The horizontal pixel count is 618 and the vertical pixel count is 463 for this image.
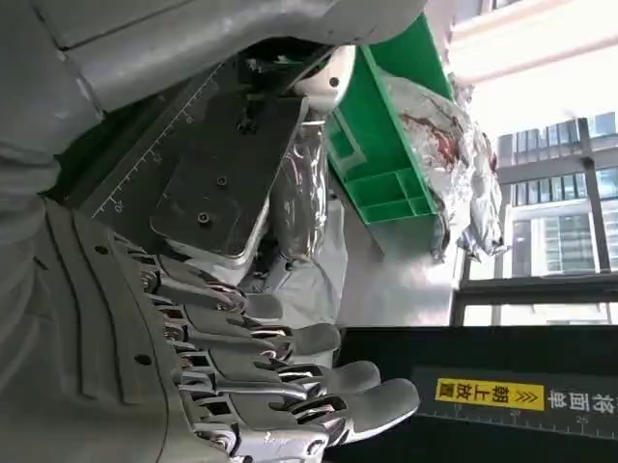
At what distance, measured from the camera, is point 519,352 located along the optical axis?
35.7 cm

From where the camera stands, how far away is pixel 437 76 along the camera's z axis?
639 mm

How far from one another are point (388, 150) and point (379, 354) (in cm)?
23.5

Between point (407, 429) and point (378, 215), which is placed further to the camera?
point (378, 215)

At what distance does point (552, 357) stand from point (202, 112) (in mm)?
351

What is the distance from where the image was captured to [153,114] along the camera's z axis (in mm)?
293

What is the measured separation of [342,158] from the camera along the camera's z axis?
522mm

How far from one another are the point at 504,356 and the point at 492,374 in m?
0.020

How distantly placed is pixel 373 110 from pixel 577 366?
12.39 inches

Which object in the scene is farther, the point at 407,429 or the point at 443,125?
the point at 443,125

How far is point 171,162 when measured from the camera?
0.987 ft

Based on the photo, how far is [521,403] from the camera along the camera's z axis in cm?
32.9

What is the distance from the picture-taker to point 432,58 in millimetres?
621

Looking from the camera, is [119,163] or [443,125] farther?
[443,125]

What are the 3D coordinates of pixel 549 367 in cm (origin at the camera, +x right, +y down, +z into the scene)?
(20.1, 11.4, 33.6)

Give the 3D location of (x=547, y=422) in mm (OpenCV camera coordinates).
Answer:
(184, 147, 311)

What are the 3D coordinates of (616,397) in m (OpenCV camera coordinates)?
(0.230, 0.124, 0.298)

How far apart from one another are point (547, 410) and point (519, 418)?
21 millimetres

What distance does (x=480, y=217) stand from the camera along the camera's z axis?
2.636 feet

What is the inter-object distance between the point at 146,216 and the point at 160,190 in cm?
2.2

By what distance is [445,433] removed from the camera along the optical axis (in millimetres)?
341
